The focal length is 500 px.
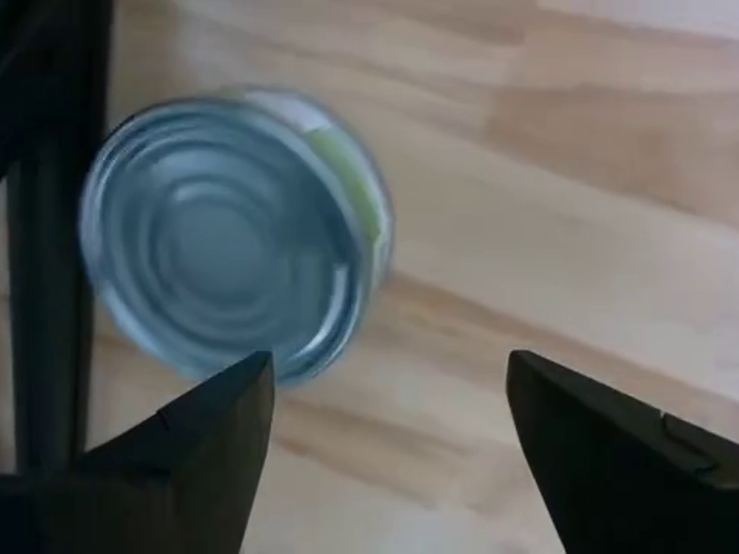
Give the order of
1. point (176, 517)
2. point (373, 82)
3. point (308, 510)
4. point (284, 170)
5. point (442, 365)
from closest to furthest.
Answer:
point (176, 517), point (284, 170), point (373, 82), point (442, 365), point (308, 510)

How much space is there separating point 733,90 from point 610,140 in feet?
0.092

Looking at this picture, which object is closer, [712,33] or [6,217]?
[712,33]

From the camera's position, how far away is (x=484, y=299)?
6.37 inches

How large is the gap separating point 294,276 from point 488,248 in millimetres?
63

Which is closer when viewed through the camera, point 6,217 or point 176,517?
point 176,517

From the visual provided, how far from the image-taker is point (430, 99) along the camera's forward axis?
140mm

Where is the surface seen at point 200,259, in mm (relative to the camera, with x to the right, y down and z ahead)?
(-45, -5, 131)

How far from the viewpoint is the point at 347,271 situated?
0.124 m

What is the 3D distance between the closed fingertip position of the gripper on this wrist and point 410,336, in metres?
0.065

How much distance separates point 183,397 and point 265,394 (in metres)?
0.020

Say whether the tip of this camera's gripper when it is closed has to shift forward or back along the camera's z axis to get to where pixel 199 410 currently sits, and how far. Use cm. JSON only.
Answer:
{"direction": "back", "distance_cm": 3.6}

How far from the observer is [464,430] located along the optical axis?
0.612 ft

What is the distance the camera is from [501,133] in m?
0.140

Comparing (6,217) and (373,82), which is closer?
(373,82)

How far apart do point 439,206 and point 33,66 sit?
0.406ft

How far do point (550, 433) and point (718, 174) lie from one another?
9.0 cm

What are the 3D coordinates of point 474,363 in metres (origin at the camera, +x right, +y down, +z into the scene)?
(0.036, 0.030, 0.173)

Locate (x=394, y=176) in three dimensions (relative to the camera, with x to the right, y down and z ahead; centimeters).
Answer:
(0.8, -3.0, 15.1)

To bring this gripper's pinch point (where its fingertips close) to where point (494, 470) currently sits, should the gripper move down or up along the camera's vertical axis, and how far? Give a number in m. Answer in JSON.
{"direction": "down", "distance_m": 0.054}

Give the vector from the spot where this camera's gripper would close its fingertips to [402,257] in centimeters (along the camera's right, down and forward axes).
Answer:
(0.5, -2.6, 5.2)

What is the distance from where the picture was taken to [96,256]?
0.456 feet

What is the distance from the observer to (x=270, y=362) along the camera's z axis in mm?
100

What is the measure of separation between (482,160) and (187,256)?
0.087m

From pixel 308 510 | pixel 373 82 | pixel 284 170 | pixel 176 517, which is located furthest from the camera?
pixel 308 510

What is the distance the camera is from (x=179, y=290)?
137mm

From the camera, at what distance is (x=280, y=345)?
5.28 inches
